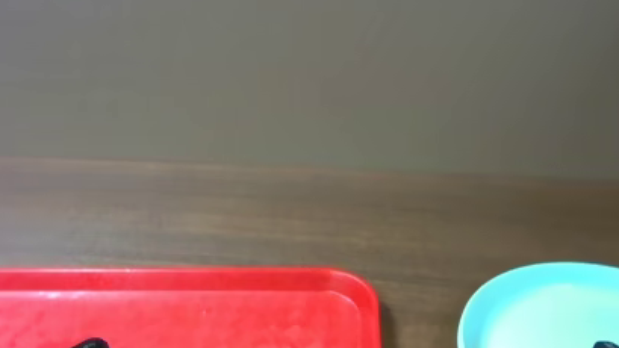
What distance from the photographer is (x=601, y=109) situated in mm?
541

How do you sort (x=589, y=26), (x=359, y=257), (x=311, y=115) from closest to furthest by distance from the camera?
(x=359, y=257) → (x=589, y=26) → (x=311, y=115)

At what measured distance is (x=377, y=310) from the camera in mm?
360

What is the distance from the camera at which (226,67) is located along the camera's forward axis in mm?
623

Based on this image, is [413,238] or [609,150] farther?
[609,150]

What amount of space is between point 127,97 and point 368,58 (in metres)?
0.32

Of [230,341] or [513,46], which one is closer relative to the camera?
[230,341]

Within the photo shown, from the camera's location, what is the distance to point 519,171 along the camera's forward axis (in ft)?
1.93

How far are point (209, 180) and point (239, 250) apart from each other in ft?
0.58

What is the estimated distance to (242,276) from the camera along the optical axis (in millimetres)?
414

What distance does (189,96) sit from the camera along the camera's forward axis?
0.65m

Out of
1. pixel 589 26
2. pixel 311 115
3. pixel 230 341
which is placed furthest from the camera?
pixel 311 115

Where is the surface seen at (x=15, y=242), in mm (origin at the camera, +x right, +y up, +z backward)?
(-295, -70, -517)

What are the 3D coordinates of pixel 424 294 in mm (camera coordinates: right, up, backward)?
(95, -99, -396)

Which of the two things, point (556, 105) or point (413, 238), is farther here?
point (556, 105)

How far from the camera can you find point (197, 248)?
1.588ft

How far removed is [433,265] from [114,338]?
0.27 metres

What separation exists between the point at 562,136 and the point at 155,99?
0.51m

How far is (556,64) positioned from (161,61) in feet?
1.56

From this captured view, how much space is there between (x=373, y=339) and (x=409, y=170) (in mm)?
318

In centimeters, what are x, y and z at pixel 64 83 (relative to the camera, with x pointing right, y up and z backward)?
(-32.6, 12.0, -68.4)

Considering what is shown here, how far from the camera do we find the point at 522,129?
1.865 ft

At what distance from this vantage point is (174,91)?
65.2 cm
